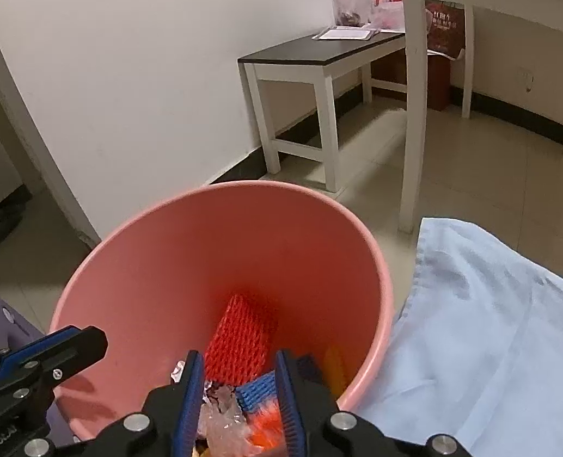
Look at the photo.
1. Please report the distance between the lens and the spot at pixel column 238, row 316.
0.323 m.
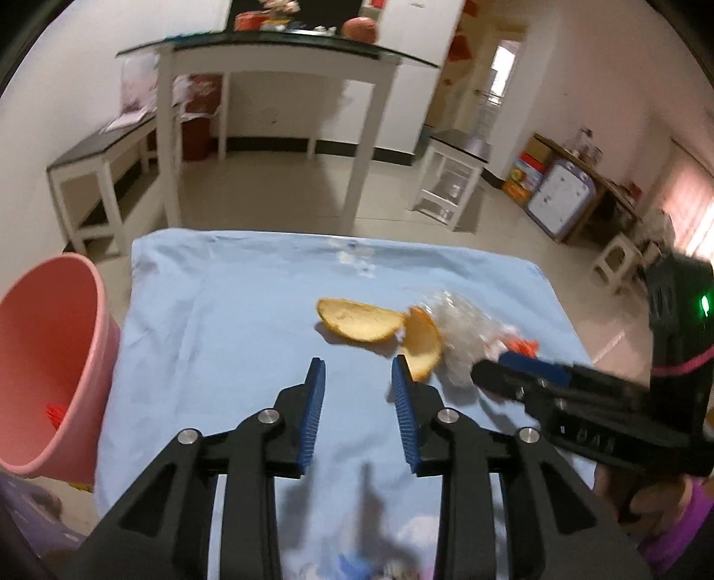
2. Please report the distance between the lens and the spot at pixel column 318, row 496.
0.134 m.
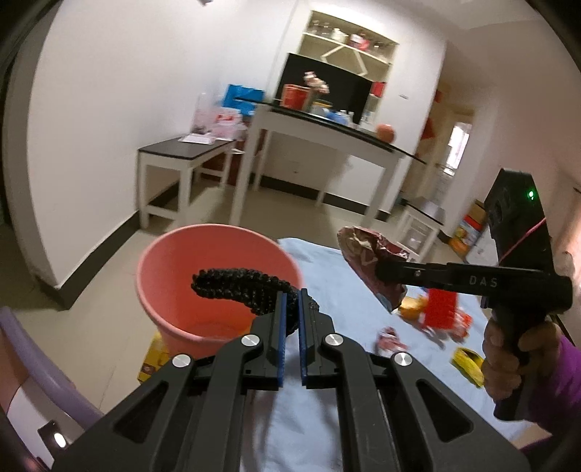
3. Please report the distance between the lens and the spot at pixel column 289, row 229.
1.548 m.
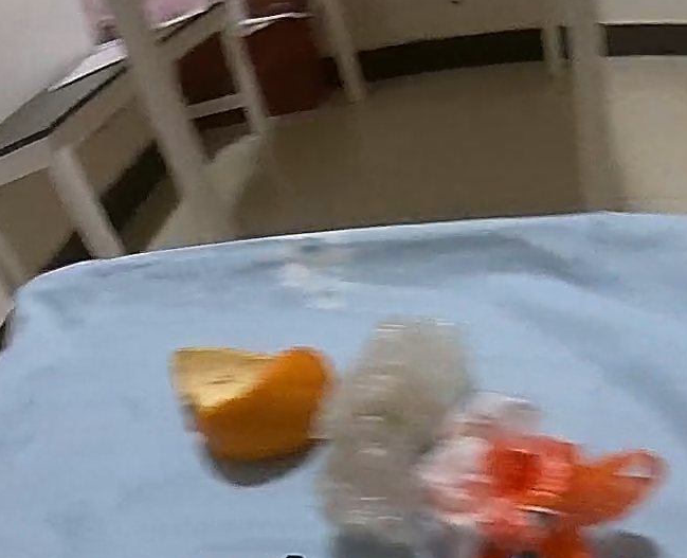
4. Please report the distance between the lens and the spot at pixel column 285, row 174.
1.654 m.
